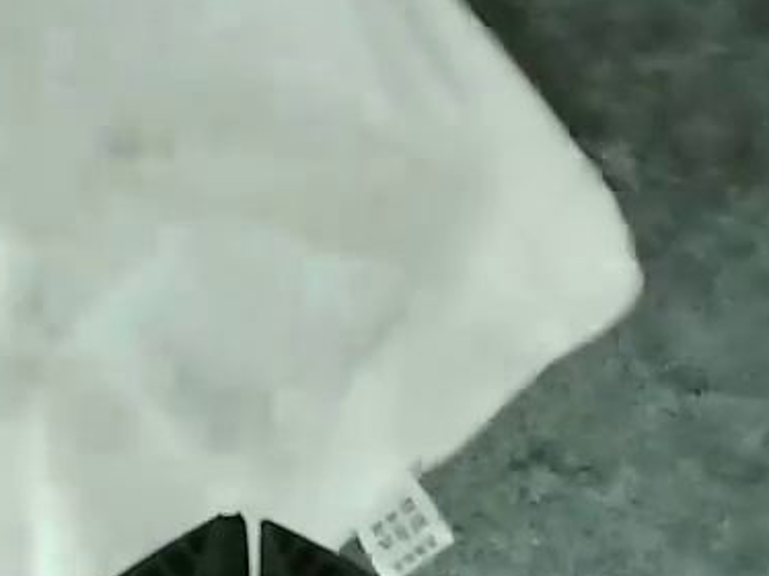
<question>How far off is the small tag at x=399, y=529 from whoever took this picture (centimetres)? No need to be exact. Tell me briefly.</question>
<answer>It's 18cm away.</answer>
<question>Compared to 2.7cm, is the small tag at x=399, y=529 wider?</question>
<answer>no</answer>
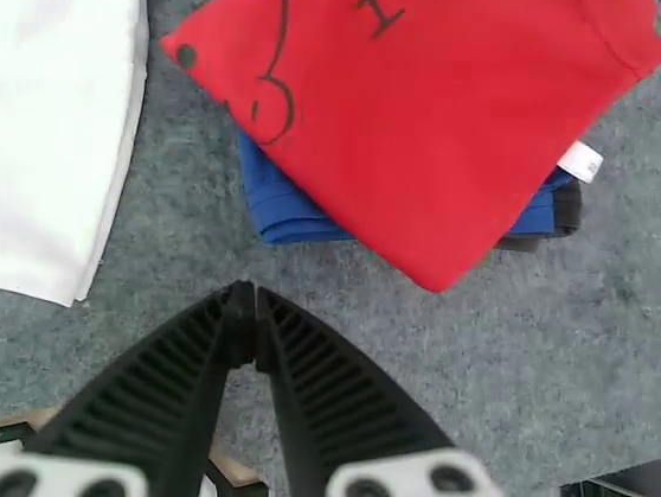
<question>How far off is the red shirt at x=460, y=129 from whoever took this picture (centimetres)? No need to be exact. Tell me briefly.</question>
<answer>It's 21cm away.</answer>
<question>Compared to 3cm, is the small white tag at x=581, y=160 wider?</question>
<answer>no</answer>
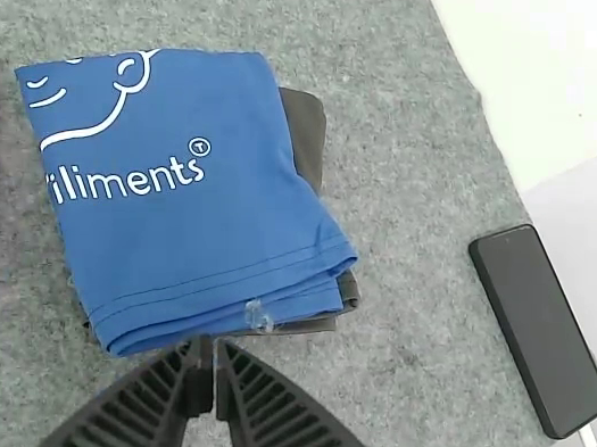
<question>How far off is the blue shirt at x=181, y=188 from whoever took this picture (centimetres)? No need to be exact. Tell me briefly.</question>
<answer>It's 28cm away.</answer>
<question>Compared to 34cm, is the blue shirt at x=181, y=188 wider?</question>
<answer>no</answer>
